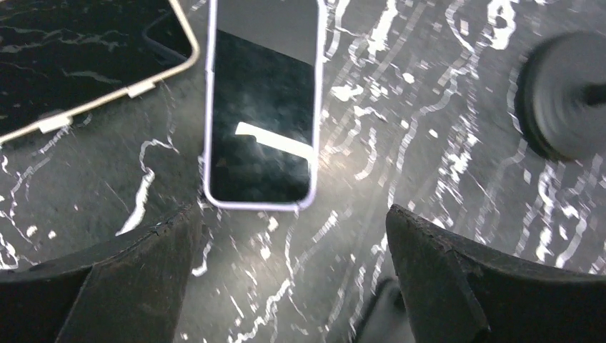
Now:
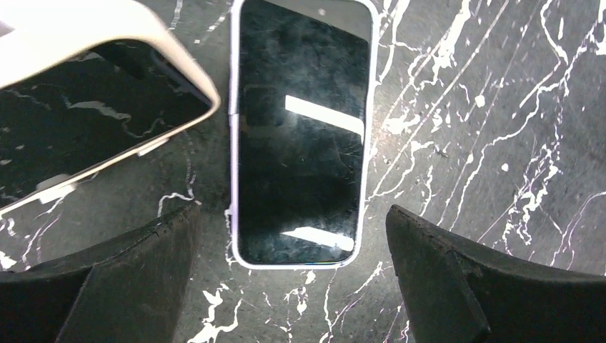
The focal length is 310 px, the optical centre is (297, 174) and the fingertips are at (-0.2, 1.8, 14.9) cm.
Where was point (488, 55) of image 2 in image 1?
[411, 43]
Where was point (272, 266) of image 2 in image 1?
[239, 205]
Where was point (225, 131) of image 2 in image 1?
[202, 86]
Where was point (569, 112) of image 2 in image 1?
[479, 92]
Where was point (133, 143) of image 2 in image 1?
[126, 83]
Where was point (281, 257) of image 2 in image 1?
[247, 197]
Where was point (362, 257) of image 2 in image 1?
[318, 204]
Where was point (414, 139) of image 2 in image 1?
[357, 105]
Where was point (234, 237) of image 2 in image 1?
[206, 180]
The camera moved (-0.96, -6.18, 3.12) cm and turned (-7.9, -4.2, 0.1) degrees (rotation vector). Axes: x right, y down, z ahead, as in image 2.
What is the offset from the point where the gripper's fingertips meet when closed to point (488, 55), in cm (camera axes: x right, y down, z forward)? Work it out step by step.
In image 1: (411, 43)
Lens distortion: small
With the camera's turn undone = (411, 43) rotated by (7.9, 4.2, -0.1) degrees = (447, -16)
Parallax in y = -16 − 55 = -71 px
Pixels from centre = -16 − 174 = -190 px
Depth = (focal length × move down − pixels from centre × move ahead) / parallax = (310 × (-6.18) − (-190) × 3.12) / (-71) = (-1915.8 − (-592.8)) / (-71) = -1323 / (-71) = 18.6 cm
Right of the camera ≈ 11.6 cm
Down from the camera ≈ -7.3 cm
From the fingertips = (right, down, depth) − fingertips = (11.6, -7.3, 18.6) − (-0.2, 1.8, 14.9) = (11.8, -9.1, 3.7) cm
Between the fingers? no
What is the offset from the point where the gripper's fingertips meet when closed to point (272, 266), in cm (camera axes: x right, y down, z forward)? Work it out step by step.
In image 1: (239, 205)
Lens distortion: small
With the camera's turn undone = (239, 205) rotated by (7.9, 4.2, -0.1) degrees = (262, 162)
Parallax in y = 162 − 266 = -104 px
Pixels from centre = 162 − 174 = -12 px
Depth = (focal length × move down − pixels from centre × move ahead) / parallax = (310 × (-6.18) − (-12) × 3.12) / (-104) = (-1915.8 − (-37.44)) / (-104) = -1878.36 / (-104) = 18.1 cm
Right of the camera = (x − centre x) × depth / focal length = (272 − 297) × 18.1 / 310 = -1.5 cm
Down from the camera = (y − centre y) × depth / focal length = (266 − 174) × 18.1 / 310 = 5.4 cm
From the fingertips = (right, down, depth) − fingertips = (-1.5, 5.4, 18.1) − (-0.2, 1.8, 14.9) = (-1.3, 3.6, 3.2) cm
Between the fingers? no
